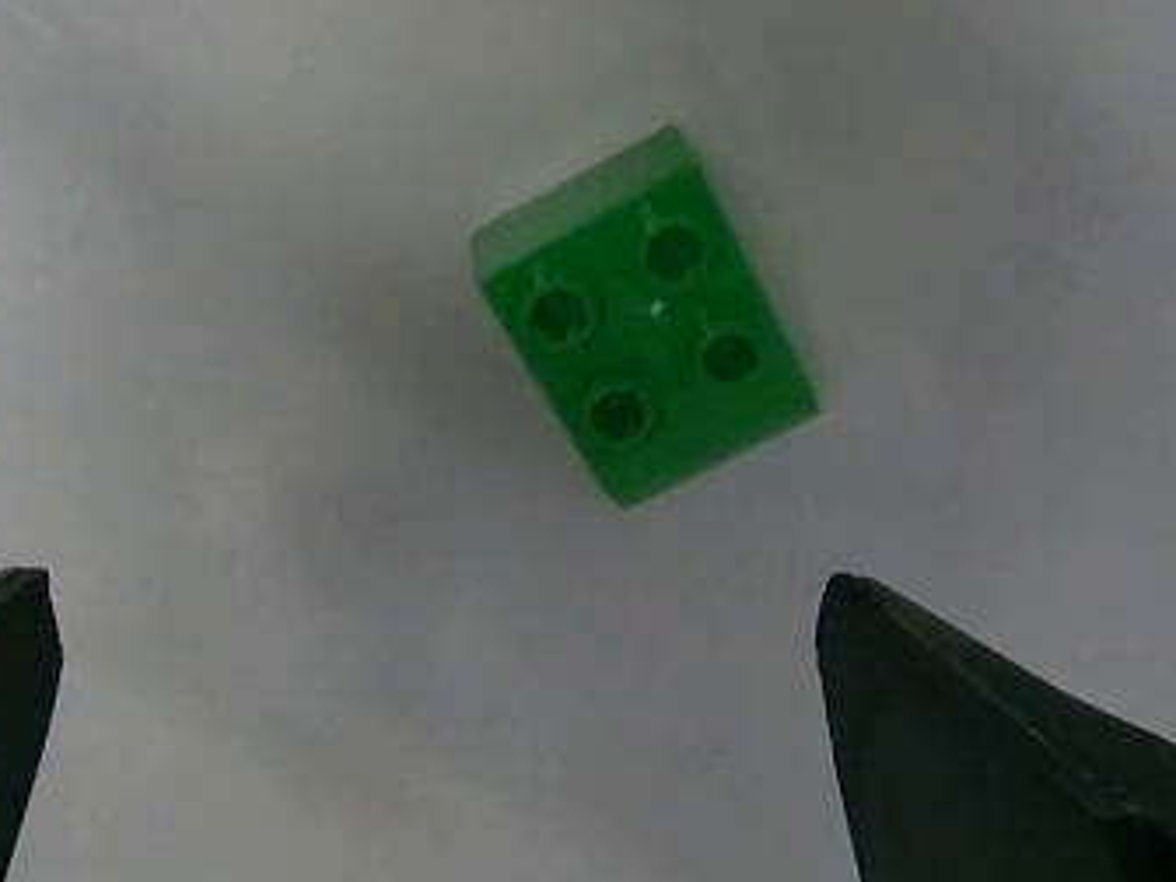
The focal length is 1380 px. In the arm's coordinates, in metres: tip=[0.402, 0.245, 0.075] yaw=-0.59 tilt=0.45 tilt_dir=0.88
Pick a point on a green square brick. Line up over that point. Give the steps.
Green square brick: at (621, 288)
Going straight down, the gripper lands at: (430, 403)
Error right in the image: about 0.024 m
Error up in the image: about 0.023 m
Image right, in the arm's axes = (cos(yaw), sin(yaw)) = (cos(-0.59), sin(-0.59)) = (0.831, -0.556)
Image up, in the arm's axes = (-sin(yaw), cos(yaw)) = (0.556, 0.831)
Move = error right * image right + error up * image up = 0.024 * (0.831, -0.556) + 0.023 * (0.556, 0.831) = (0.033, 0.006) m
Target = tip + move = (0.402, 0.245) + (0.033, 0.006) = (0.435, 0.251) m
Distance to move = sqrt(0.033^2 + 0.006^2) = 0.034 m
Lined up before moving (within 0.02 m)? 0.034 >= 0.02, so no
